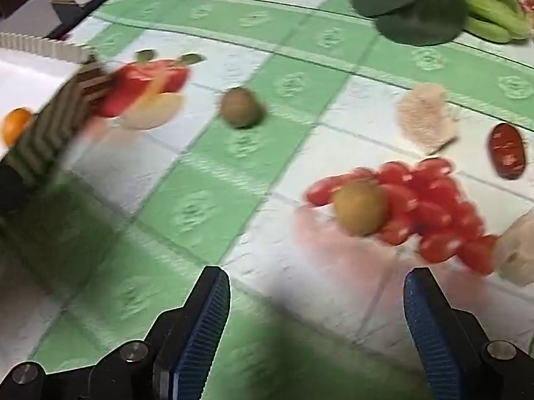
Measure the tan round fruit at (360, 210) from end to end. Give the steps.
Real size ≈ 2.3 cm
Edge pixels: (357, 180), (364, 236)
Size in the image = sqrt((364 - 357)^2 + (236 - 180)^2) = 56 px
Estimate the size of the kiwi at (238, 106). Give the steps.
Real size ≈ 2.5 cm
Edge pixels: (224, 92), (256, 124)
Size in the image = sqrt((256 - 224)^2 + (124 - 92)^2) = 45 px
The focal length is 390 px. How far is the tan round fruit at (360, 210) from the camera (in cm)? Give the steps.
Distance = focal length * real size / size in the image = 390 * 2.3 / 56 = 16.0 cm
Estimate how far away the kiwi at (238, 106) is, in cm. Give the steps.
Distance = focal length * real size / size in the image = 390 * 2.5 / 45 = 21.7 cm
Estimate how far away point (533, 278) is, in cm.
13.7
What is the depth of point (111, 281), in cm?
16.5
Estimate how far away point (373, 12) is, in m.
0.265
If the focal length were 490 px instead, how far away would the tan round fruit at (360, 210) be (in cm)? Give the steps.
Distance = focal length * real size / size in the image = 490 * 2.3 / 56 = 20.1 cm
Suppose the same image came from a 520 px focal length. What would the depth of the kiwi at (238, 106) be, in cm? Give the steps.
Distance = focal length * real size / size in the image = 520 * 2.5 / 45 = 28.9 cm
